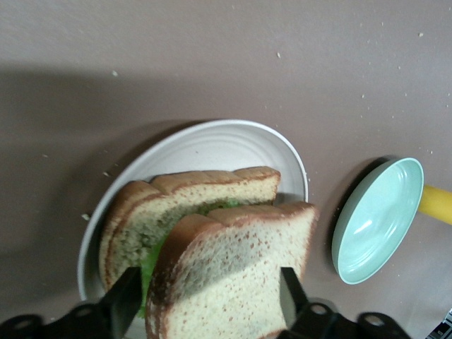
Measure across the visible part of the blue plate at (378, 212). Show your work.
Actual size ~ 19.4 cm
Edges: (341, 279), (409, 158)
Size in pixels = sqrt((409 - 341)**2 + (279 - 158)**2) = 139 px
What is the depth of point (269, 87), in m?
0.231
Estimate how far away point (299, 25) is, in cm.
22.6
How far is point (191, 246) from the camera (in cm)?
15.9
